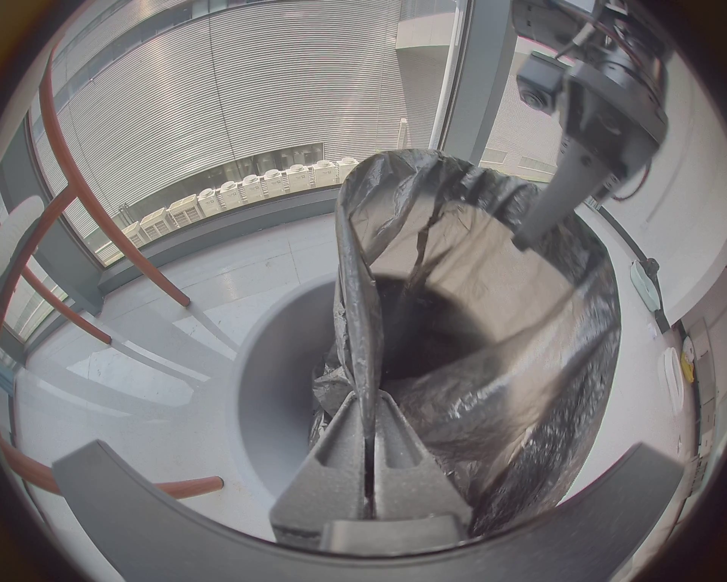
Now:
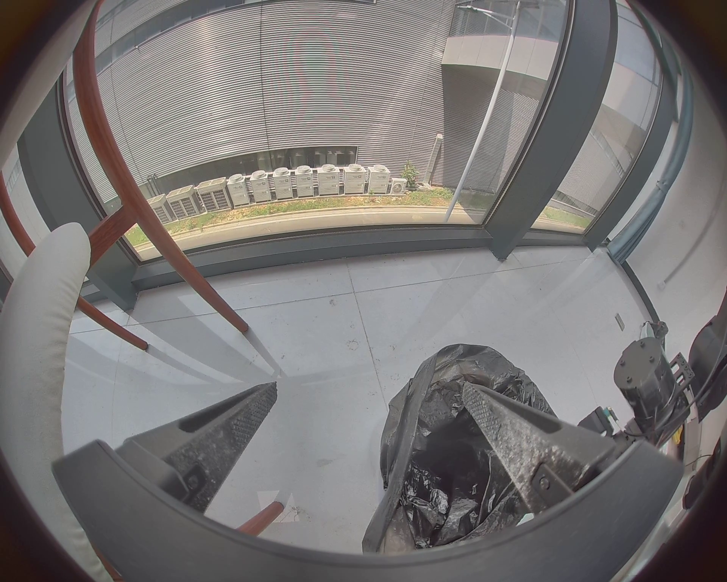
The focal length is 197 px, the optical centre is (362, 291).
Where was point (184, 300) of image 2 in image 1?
[140, 293]
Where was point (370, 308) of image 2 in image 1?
[306, 264]
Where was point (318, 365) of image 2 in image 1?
[252, 324]
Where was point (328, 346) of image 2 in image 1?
[263, 304]
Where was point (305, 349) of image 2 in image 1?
[241, 311]
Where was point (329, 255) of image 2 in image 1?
[268, 224]
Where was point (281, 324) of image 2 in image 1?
[219, 292]
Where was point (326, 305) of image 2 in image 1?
[263, 268]
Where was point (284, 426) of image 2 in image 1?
[219, 390]
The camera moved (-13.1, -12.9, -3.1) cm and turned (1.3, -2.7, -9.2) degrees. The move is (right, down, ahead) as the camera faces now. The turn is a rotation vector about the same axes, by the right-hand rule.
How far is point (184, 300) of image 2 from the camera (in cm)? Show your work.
Match in image 1: (140, 293)
Lens distortion: too large to triangulate
Estimated depth ≈ 47.7 cm
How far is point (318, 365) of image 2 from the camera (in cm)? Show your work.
Match in image 1: (252, 324)
Lens distortion: too large to triangulate
Estimated depth ≈ 43.9 cm
